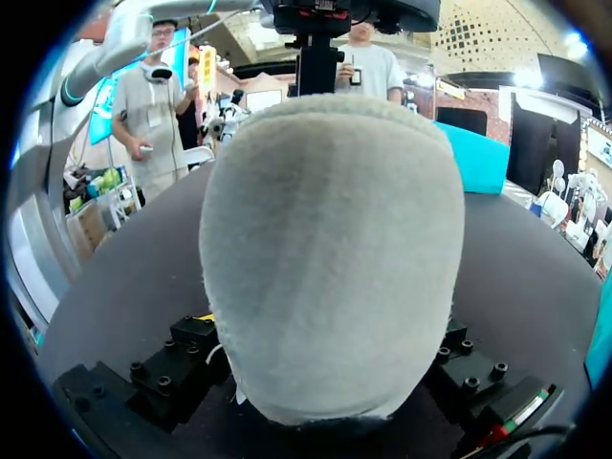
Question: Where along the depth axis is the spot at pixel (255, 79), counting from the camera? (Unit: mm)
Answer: 4632 mm

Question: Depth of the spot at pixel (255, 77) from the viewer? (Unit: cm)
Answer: 461.5 cm

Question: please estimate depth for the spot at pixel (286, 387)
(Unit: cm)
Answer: 4.3 cm

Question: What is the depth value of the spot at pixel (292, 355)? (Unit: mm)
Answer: 41 mm

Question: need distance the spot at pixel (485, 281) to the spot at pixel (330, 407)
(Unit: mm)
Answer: 189 mm

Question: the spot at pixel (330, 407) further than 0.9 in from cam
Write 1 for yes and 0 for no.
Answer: 1

